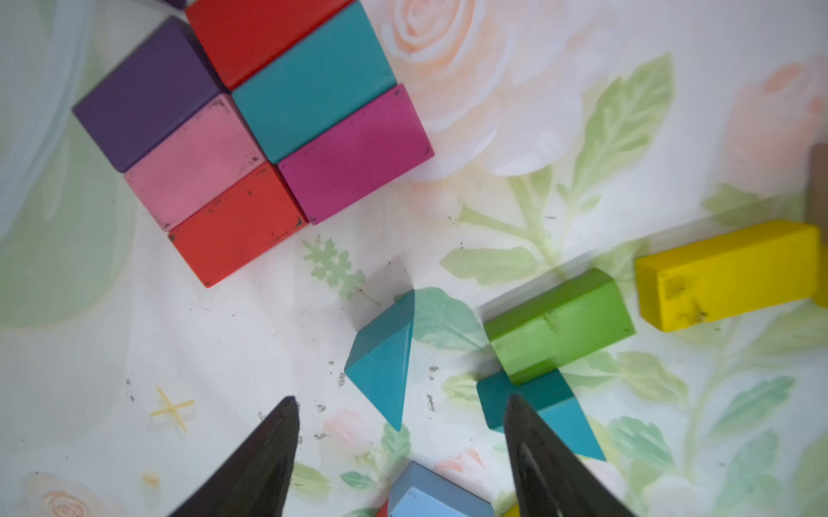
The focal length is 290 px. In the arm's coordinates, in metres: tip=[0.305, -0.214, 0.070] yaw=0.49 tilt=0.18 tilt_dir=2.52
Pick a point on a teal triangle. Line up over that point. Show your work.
Teal triangle: pixel (385, 362)
Spot straight below the gripper: (411, 352)
Offset right in the image ≈ -0.010 m
Offset up in the image ≈ -0.005 m
Image right, in the arm's axes = (cos(yaw), sin(yaw)) = (cos(0.49), sin(0.49)) = (0.882, 0.471)
Image up, in the arm's axes = (-sin(yaw), cos(yaw)) = (-0.471, 0.882)
Move = offset right × image right + offset up × image up = -0.010 × (0.882, 0.471) + (-0.005) × (-0.471, 0.882) = (-0.006, -0.009) m
Target = tip + move = (0.305, -0.214) + (-0.006, -0.009) = (0.299, -0.223) m
Length of the move = √((-0.006)² + (-0.009)²) = 0.011 m
Lined up already (within 0.02 m)? 0.011 < 0.02, so yes
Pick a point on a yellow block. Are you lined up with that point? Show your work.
Yellow block: pixel (731, 272)
Spot straight below the gripper: (411, 352)
Offset right in the image ≈ 0.133 m
Offset up in the image ≈ 0.031 m
Image right, in the arm's axes = (cos(yaw), sin(yaw)) = (cos(0.49), sin(0.49)) = (0.882, 0.471)
Image up, in the arm's axes = (-sin(yaw), cos(yaw)) = (-0.471, 0.882)
Move = offset right × image right + offset up × image up = 0.133 × (0.882, 0.471) + 0.031 × (-0.471, 0.882) = (0.103, 0.090) m
Target = tip + move = (0.305, -0.214) + (0.103, 0.090) = (0.408, -0.124) m
Length of the move = √(0.103² + 0.090²) = 0.137 m
Lined up (within 0.02 m)? 0.137 ≥ 0.02, so no
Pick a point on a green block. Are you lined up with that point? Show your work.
Green block: pixel (560, 326)
Spot straight below the gripper: (411, 352)
Offset right in the image ≈ 0.068 m
Offset up in the image ≈ 0.004 m
Image right, in the arm's axes = (cos(yaw), sin(yaw)) = (cos(0.49), sin(0.49)) = (0.882, 0.471)
Image up, in the arm's axes = (-sin(yaw), cos(yaw)) = (-0.471, 0.882)
Move = offset right × image right + offset up × image up = 0.068 × (0.882, 0.471) + 0.004 × (-0.471, 0.882) = (0.058, 0.036) m
Target = tip + move = (0.305, -0.214) + (0.058, 0.036) = (0.363, -0.178) m
Length of the move = √(0.058² + 0.036²) = 0.068 m
Lined up (within 0.02 m)? 0.068 ≥ 0.02, so no
